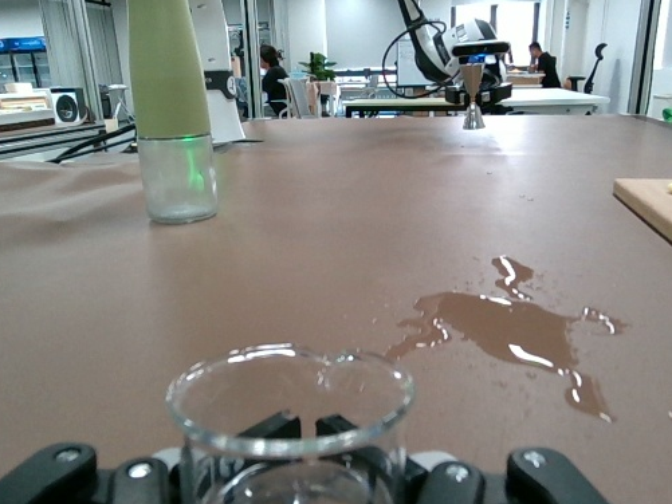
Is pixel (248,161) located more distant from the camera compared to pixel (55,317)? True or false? True
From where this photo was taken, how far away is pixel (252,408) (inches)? I'd say 6.2 in.
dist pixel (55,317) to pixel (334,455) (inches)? Around 10.5 in.
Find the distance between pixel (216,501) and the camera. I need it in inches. About 4.3 in.
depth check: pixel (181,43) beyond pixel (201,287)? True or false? True
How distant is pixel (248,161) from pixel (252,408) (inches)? roughly 29.5 in
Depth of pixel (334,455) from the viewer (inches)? 4.4 in from the camera.
